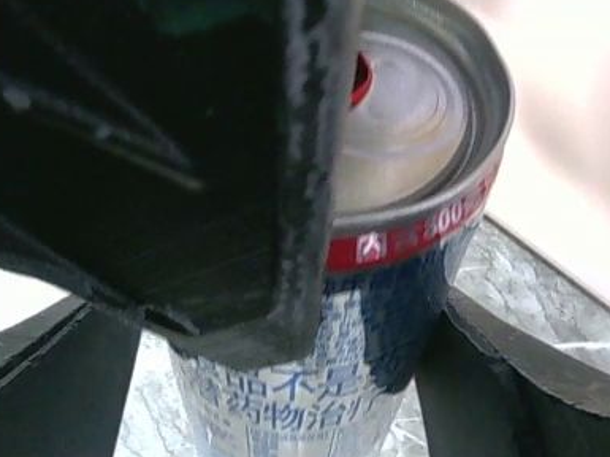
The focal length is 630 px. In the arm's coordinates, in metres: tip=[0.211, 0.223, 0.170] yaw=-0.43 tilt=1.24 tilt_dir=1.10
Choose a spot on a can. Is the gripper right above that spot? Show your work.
Can: at (287, 433)
Where the gripper would land: (271, 282)
Error right in the image ≈ 0.002 m
Error up in the image ≈ -0.035 m
Image right, in the arm's axes = (cos(yaw), sin(yaw)) = (cos(-0.43), sin(-0.43)) = (0.909, -0.417)
Image up, in the arm's axes = (-sin(yaw), cos(yaw)) = (0.417, 0.909)
Move = error right × image right + error up × image up = 0.002 × (0.909, -0.417) + (-0.035) × (0.417, 0.909) = (-0.013, -0.033) m
Goal = tip + move = (0.211, 0.223) + (-0.013, -0.033) = (0.198, 0.190) m
Length of the move = √((-0.013)² + (-0.033)²) = 0.035 m
Lined up (within 0.02 m)? 0.035 ≥ 0.02, so no
